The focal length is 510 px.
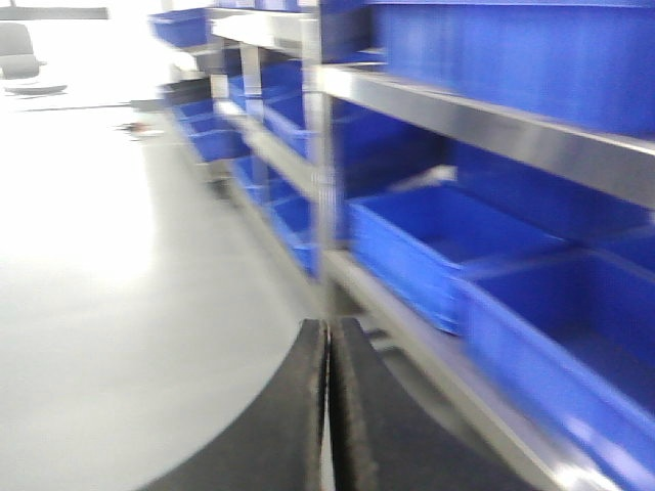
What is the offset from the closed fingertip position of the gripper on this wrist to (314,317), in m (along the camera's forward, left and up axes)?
(1.546, 0.039, -0.262)

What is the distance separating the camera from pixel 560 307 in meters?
1.070

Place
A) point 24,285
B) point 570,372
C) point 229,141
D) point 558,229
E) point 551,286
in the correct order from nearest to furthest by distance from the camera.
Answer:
point 570,372
point 551,286
point 558,229
point 24,285
point 229,141

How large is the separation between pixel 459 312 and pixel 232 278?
1.341 m

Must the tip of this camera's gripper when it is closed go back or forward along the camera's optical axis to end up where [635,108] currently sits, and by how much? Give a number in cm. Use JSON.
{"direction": "forward", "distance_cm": 50.0}

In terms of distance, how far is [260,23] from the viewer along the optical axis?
5.396 feet

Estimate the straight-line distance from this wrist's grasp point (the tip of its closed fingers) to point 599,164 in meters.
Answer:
0.558

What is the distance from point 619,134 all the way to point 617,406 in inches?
13.83

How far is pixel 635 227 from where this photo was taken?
1180 millimetres

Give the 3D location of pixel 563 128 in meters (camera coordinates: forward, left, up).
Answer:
(0.623, -0.289, 0.123)

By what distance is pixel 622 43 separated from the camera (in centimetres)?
60.3

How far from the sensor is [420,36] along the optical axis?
3.203ft

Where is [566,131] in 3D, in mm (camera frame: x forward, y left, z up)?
(607, -285, 117)

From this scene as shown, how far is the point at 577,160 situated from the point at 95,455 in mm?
1249

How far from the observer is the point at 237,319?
73.60 inches

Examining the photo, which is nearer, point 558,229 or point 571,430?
point 571,430

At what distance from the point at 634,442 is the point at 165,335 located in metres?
1.491

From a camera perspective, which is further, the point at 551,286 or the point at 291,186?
the point at 291,186

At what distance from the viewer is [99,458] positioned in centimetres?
123.9

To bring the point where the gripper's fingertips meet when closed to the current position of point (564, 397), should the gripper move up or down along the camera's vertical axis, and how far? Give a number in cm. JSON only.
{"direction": "down", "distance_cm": 22.0}

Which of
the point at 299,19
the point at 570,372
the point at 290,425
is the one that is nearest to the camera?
the point at 290,425

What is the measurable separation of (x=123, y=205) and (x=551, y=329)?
8.526 ft

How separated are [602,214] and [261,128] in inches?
50.49

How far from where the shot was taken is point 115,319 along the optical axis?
1885 millimetres

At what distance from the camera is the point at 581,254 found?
1.079 metres

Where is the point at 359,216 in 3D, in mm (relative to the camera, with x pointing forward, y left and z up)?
(1330, -88, 34)

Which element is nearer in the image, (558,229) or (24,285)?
(558,229)
